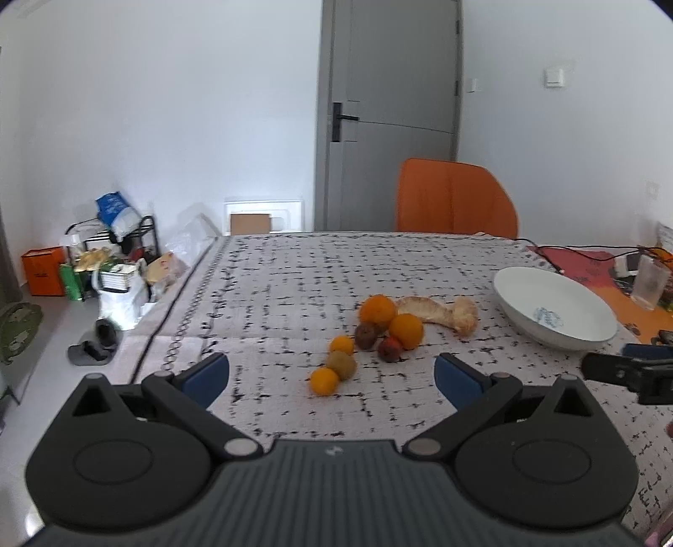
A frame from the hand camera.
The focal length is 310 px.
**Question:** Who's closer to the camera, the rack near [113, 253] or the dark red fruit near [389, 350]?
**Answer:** The dark red fruit, by the look of it.

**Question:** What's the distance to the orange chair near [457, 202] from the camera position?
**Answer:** 94.6 centimeters or so.

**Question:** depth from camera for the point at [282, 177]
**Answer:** Estimated at 172.2 centimeters.

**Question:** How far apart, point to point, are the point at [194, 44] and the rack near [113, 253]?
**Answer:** ~133.4 centimeters

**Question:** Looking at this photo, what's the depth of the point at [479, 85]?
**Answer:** Looks like 138.1 centimeters.

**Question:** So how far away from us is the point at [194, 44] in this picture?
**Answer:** Depth: 126.6 centimeters.

